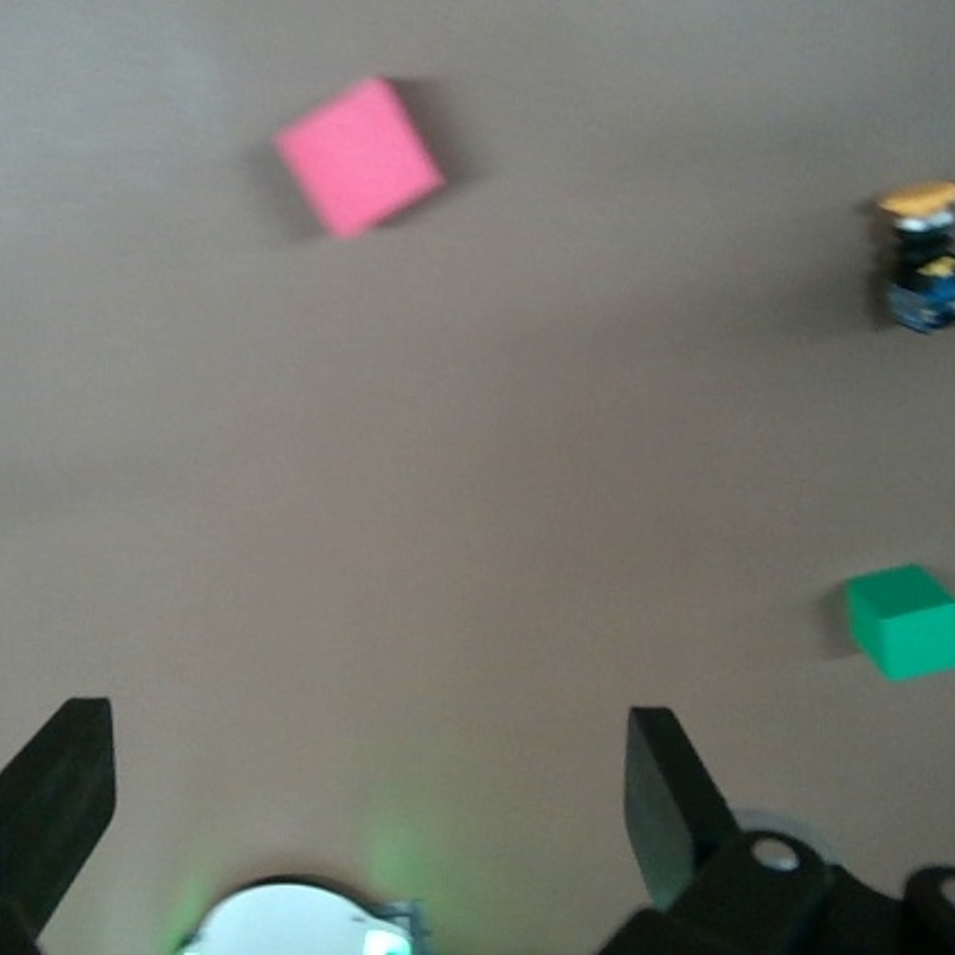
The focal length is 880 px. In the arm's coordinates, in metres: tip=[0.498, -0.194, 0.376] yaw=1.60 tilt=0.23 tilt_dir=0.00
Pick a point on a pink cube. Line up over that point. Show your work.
Pink cube: pixel (361, 165)
Spot straight below the gripper: (411, 330)
Gap right in the picture ≈ -0.021 m
Gap up in the picture ≈ 0.099 m
Picture right, in the arm's axes = (cos(yaw), sin(yaw)) = (cos(1.60), sin(1.60)) = (-0.029, 1.000)
Picture up, in the arm's axes = (-sin(yaw), cos(yaw)) = (-1.000, -0.029)
Move = gap right × picture right + gap up × picture up = -0.021 × (-0.029, 1.000) + 0.099 × (-1.000, -0.029) = (-0.098, -0.024) m
Goal = tip + move = (0.498, -0.194) + (-0.098, -0.024) = (0.400, -0.218) m
Distance to move = √((-0.098)² + (-0.024)²) = 0.101 m
Already lined up (within 0.02 m)? 0.101 ≥ 0.02, so no
